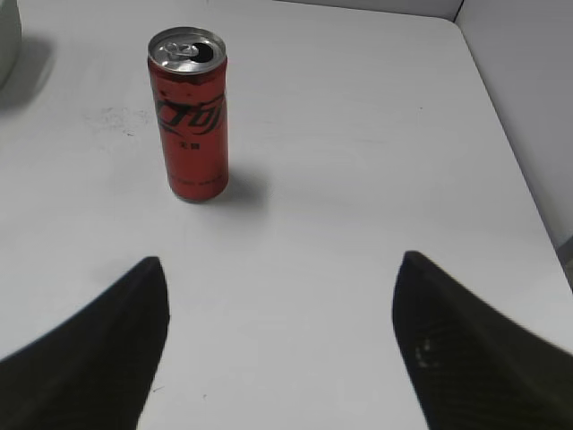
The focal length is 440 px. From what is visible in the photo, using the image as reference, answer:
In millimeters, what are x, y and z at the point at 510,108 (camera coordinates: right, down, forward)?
(255, -103, 508)

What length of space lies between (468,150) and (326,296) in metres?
0.238

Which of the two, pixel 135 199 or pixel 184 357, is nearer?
pixel 184 357

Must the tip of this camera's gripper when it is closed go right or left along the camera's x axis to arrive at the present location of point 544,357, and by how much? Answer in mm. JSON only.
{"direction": "right", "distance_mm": 43}

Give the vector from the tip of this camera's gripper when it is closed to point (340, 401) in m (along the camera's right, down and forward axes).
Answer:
(0.036, 0.110, 0.175)

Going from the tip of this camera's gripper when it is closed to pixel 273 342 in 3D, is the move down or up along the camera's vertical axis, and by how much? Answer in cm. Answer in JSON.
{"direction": "down", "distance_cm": 7.8}

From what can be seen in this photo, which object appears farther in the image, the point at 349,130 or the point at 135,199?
the point at 349,130

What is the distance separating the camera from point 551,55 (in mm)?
449

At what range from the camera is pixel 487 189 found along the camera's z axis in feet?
1.424

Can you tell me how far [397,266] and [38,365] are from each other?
12.84 inches

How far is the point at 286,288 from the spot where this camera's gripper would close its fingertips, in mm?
229

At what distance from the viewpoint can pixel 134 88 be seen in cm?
48.3

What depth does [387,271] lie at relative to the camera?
0.364 meters

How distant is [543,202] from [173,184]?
357 mm

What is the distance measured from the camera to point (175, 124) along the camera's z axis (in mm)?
320

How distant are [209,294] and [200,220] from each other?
71 mm

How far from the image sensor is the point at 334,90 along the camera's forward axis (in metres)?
0.514

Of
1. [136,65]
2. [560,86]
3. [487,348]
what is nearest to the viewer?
[487,348]

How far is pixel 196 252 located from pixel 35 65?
0.311 metres

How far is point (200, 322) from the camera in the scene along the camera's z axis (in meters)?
0.322

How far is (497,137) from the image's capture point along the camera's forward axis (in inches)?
19.07

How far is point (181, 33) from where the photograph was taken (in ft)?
0.994

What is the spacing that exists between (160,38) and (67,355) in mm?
265

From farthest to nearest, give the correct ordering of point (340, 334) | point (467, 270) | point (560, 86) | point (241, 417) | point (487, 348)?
point (560, 86) → point (467, 270) → point (340, 334) → point (241, 417) → point (487, 348)

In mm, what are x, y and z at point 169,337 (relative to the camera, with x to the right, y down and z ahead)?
(-84, 98, 313)

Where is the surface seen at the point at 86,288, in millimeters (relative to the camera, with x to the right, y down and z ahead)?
(-151, 67, 332)
